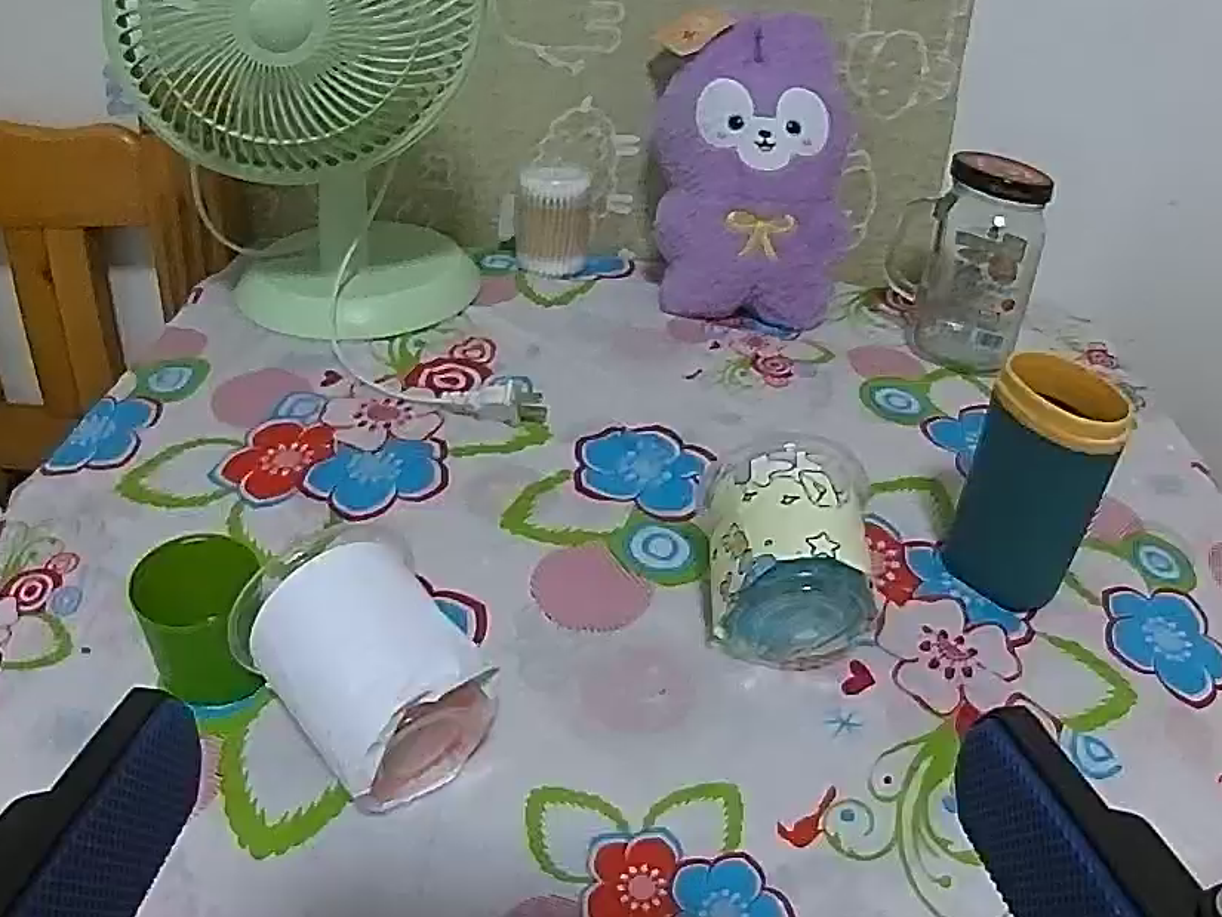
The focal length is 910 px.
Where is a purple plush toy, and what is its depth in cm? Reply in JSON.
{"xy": [756, 114], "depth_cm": 58.2}
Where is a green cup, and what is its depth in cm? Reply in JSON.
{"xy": [188, 582], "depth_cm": 33.7}
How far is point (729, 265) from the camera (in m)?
0.603
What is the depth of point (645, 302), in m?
0.647
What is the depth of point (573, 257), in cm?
67.9
